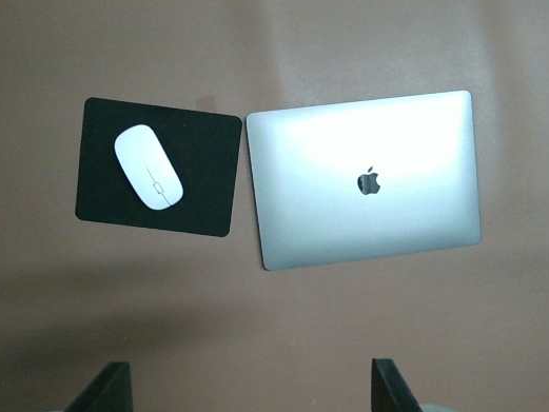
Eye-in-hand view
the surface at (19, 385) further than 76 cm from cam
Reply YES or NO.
NO.

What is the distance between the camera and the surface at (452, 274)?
56.7 cm.

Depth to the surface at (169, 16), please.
53.3 cm.

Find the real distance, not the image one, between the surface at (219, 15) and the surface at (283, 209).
26.6 cm.

